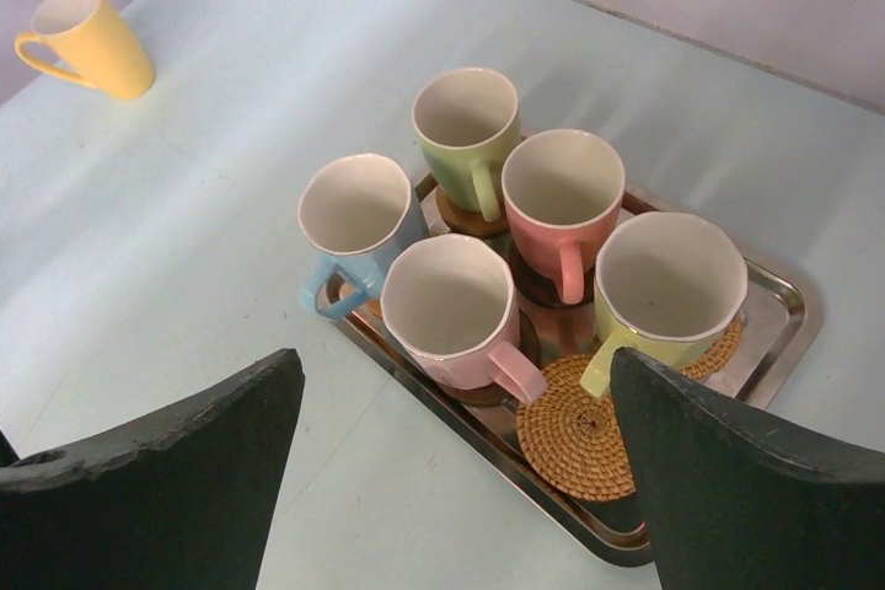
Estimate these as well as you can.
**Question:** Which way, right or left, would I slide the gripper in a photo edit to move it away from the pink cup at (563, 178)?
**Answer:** left

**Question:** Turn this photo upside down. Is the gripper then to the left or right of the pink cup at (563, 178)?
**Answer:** right

